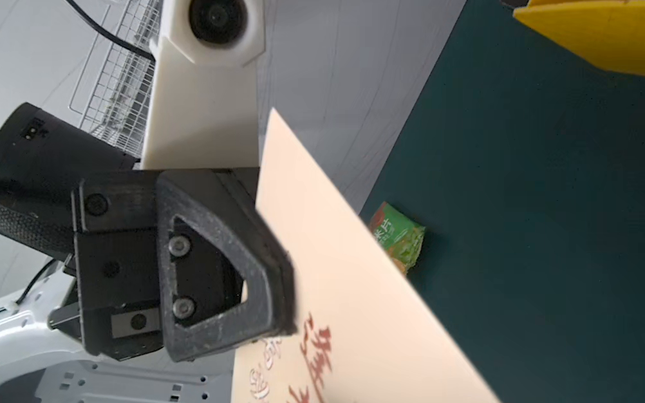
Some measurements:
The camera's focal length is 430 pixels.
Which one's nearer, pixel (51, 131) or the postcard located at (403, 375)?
the postcard located at (403, 375)
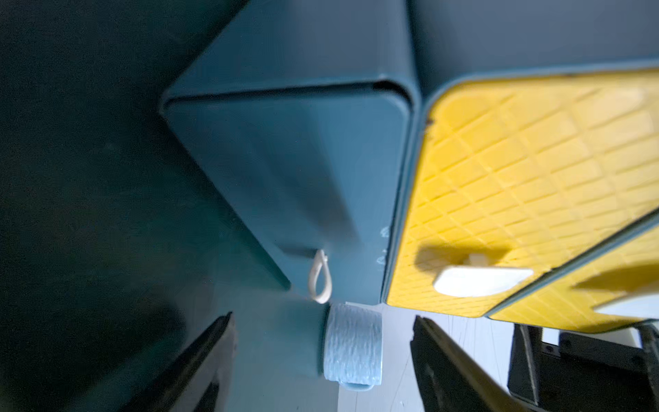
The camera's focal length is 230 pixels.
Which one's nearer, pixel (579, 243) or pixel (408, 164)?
pixel (408, 164)
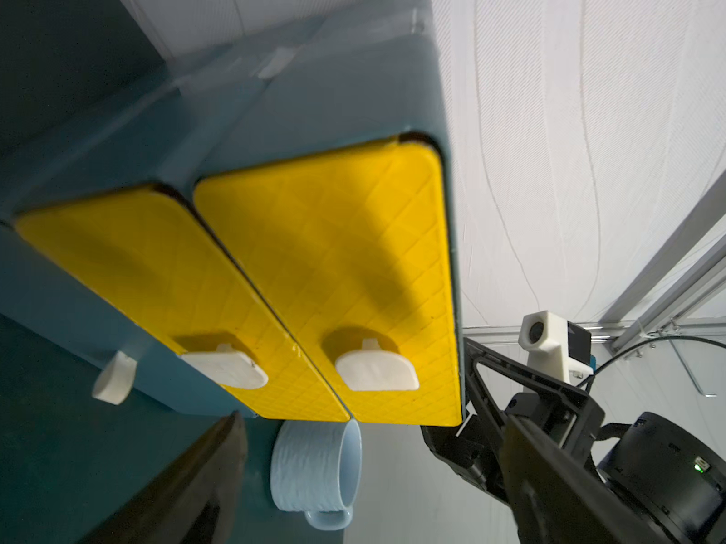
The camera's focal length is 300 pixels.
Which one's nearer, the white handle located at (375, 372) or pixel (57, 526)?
the white handle located at (375, 372)
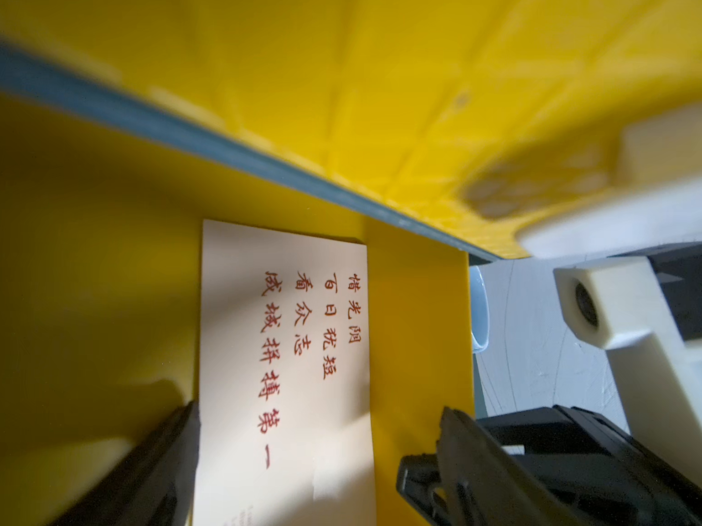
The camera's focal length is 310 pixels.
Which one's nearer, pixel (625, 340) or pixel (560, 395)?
pixel (625, 340)
